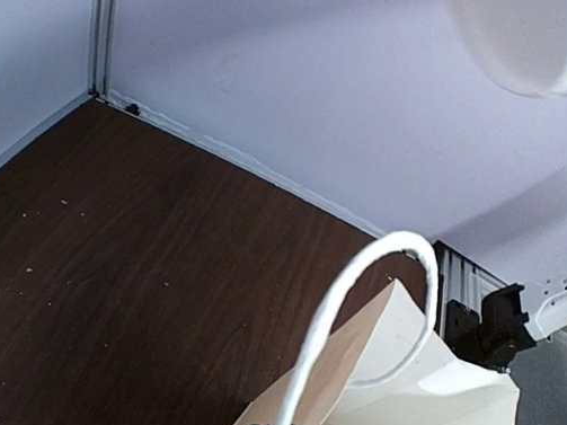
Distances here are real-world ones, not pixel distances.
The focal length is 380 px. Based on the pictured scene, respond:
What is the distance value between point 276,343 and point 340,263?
17.0 centimetres

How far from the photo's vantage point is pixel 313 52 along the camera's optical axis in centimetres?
51.9

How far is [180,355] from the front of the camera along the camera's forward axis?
384mm

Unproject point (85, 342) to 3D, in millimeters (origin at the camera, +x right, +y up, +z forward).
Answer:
(-214, -137, 353)

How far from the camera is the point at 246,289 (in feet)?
1.54

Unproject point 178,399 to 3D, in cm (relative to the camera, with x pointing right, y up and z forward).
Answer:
(-10.9, -19.4, 35.2)

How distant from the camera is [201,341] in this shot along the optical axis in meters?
0.41

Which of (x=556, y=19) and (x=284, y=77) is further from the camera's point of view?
(x=284, y=77)

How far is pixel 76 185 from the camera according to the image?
18.88 inches

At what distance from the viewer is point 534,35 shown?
0.09 metres

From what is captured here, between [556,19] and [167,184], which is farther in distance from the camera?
[167,184]

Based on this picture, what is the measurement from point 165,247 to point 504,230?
1.847 feet

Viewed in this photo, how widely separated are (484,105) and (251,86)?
355 millimetres

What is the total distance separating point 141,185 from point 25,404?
1.093ft

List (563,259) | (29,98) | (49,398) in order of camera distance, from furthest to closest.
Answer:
(563,259), (29,98), (49,398)

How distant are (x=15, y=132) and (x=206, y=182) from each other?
327 millimetres

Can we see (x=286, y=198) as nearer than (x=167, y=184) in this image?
No

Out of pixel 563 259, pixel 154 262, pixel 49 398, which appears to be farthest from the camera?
pixel 563 259

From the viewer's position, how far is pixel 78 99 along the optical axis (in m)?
0.60

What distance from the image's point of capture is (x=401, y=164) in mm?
592

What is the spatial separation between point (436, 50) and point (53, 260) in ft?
1.85

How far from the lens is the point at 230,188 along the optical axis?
0.57 m

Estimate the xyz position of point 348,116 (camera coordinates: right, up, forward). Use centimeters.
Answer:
(10.1, 14.8, 56.9)
